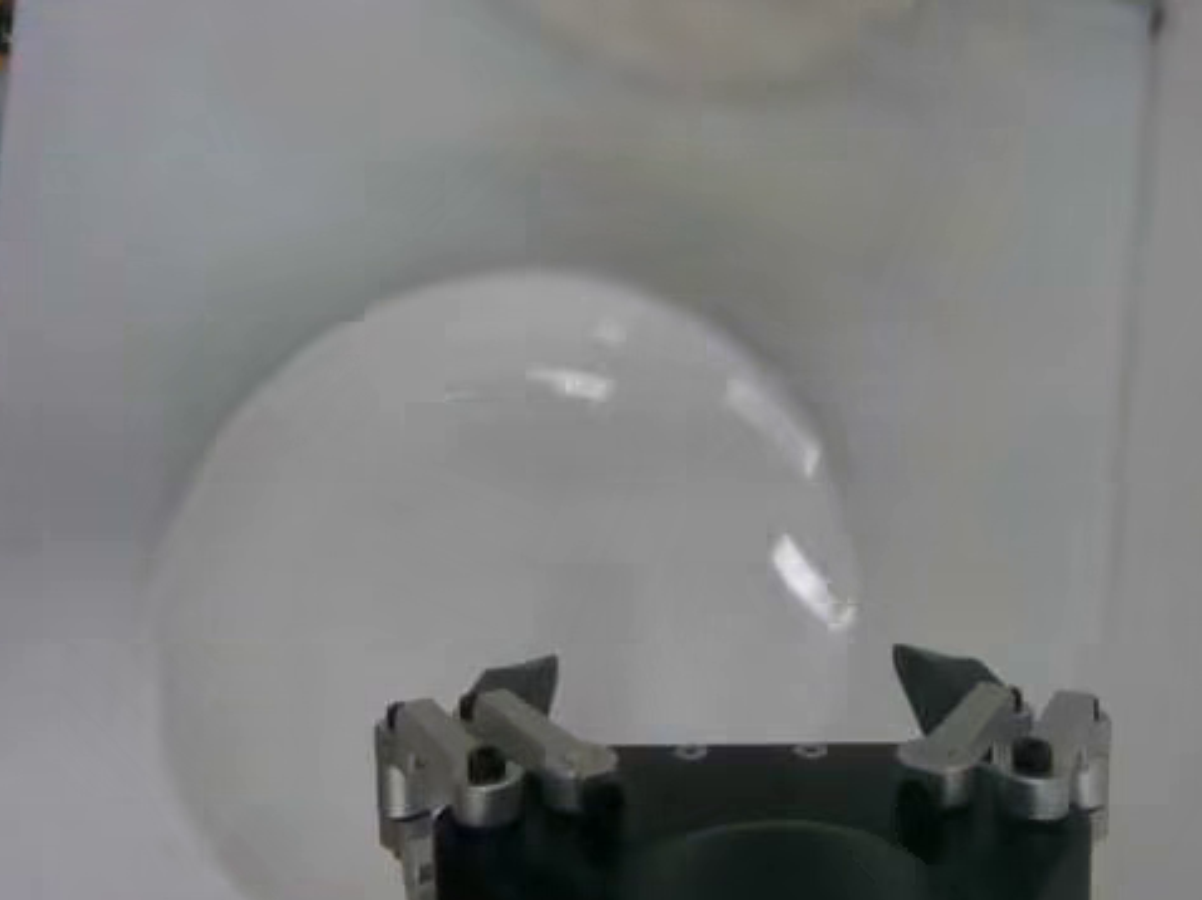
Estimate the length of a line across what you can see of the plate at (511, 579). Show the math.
Real size ≈ 31.1 cm
Edge pixels: (165, 690), (823, 455)
Size in the image = √((823 - 165)² + (690 - 455)²) = 699 px
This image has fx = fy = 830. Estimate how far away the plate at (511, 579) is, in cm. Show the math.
Distance = focal length × real size / size in the image = 830 × 31.1 / 699 = 36.9 cm
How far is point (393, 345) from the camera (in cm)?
35.6
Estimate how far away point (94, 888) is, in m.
0.321
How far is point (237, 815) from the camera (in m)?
0.338
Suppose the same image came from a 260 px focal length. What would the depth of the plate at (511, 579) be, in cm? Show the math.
Distance = focal length × real size / size in the image = 260 × 31.1 / 699 = 11.6 cm
